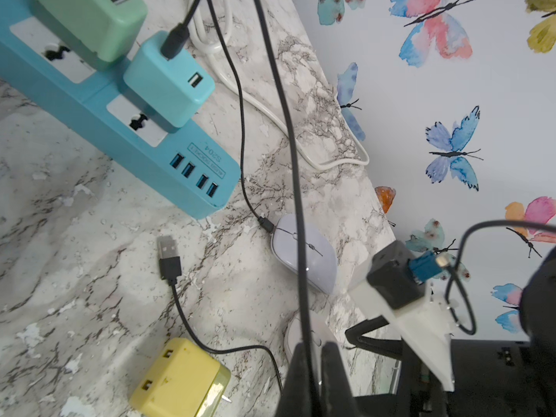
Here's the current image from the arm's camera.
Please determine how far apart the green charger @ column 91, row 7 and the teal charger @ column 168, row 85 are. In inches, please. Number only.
1.8
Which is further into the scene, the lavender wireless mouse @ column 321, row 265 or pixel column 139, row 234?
lavender wireless mouse @ column 321, row 265
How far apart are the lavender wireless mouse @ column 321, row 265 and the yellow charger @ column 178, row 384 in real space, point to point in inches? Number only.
7.4
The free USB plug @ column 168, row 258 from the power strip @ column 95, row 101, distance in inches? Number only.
4.2
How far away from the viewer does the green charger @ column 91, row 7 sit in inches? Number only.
5.8
